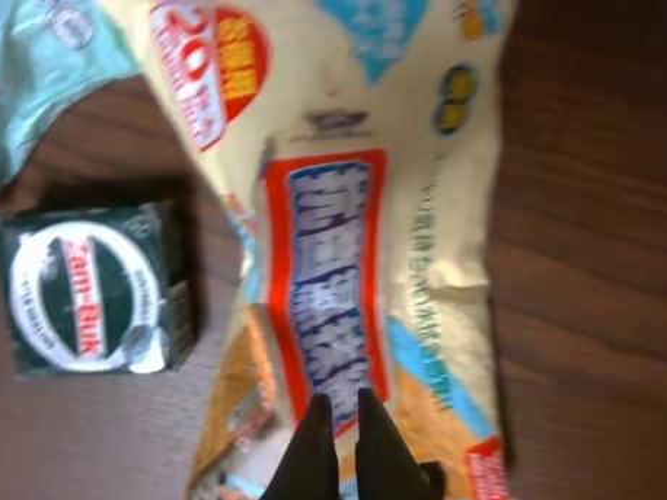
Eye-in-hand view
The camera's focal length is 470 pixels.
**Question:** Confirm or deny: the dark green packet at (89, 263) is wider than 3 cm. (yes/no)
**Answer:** yes

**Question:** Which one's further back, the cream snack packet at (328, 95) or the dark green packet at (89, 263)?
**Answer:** That would be the dark green packet.

